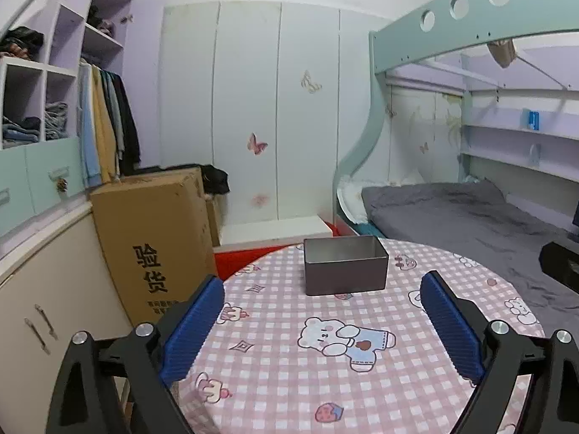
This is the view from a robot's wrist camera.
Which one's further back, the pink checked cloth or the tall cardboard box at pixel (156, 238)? The tall cardboard box.
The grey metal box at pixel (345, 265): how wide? 14.0 cm.
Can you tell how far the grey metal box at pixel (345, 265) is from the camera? 41.6 cm.
